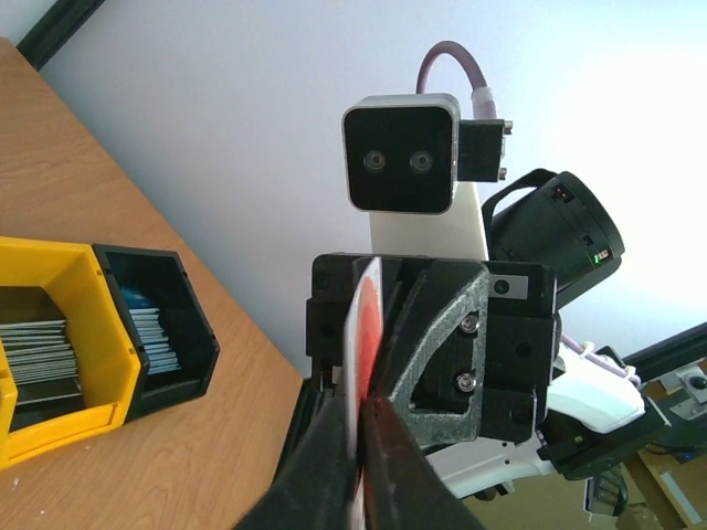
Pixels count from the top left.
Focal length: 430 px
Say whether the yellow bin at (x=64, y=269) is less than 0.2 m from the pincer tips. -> No.
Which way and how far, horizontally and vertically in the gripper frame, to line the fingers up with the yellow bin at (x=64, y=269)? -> Left 0.296 m, then down 0.114 m.
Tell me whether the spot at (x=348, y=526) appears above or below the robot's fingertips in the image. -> Below.
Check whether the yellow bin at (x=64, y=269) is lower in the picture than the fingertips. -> No.
